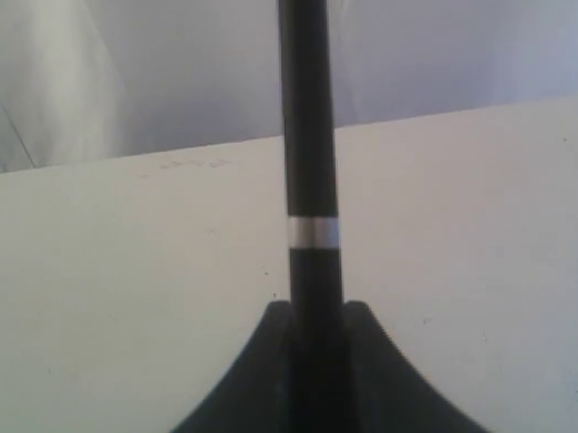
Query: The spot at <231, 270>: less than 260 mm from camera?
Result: no
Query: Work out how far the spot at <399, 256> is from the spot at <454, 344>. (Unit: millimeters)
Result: 85 mm
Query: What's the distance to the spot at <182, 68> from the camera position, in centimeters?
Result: 59.8 cm
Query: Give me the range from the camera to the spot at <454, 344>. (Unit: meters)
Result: 0.338 m
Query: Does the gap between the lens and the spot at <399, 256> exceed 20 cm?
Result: yes
